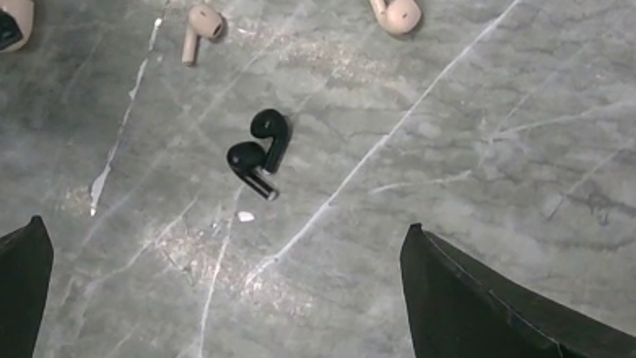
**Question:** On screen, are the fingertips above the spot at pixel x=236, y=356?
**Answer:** Yes

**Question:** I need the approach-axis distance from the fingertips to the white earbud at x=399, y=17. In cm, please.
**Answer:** 15.7 centimetres

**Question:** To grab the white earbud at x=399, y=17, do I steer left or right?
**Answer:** Right

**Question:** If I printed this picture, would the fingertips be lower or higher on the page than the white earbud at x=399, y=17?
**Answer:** Lower

